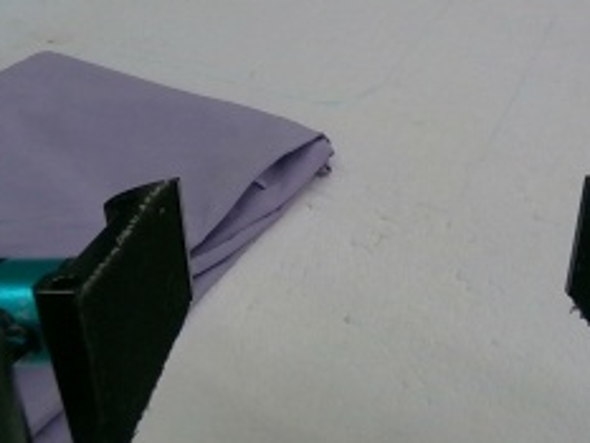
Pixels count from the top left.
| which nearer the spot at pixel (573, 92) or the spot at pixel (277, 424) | The spot at pixel (277, 424) |
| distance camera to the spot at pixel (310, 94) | 31 cm |
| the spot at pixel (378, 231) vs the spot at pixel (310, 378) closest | The spot at pixel (310, 378) |
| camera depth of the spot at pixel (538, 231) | 22 cm |
